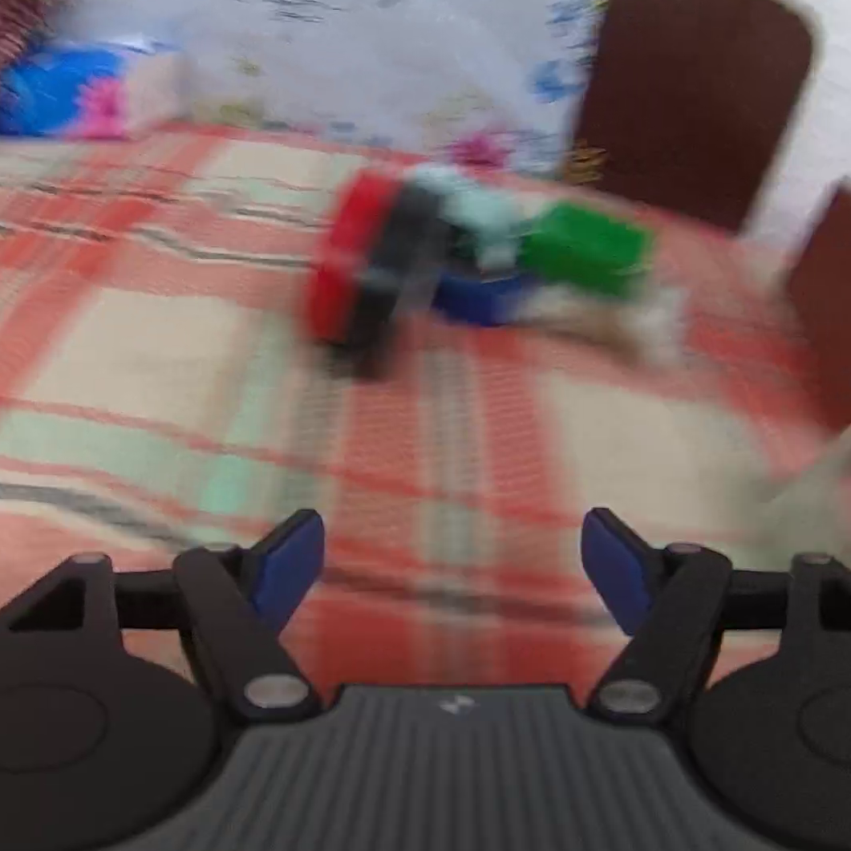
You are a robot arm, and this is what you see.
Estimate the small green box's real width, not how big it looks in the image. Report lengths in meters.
0.060 meters, roughly.
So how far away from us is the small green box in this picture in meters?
0.285 meters.
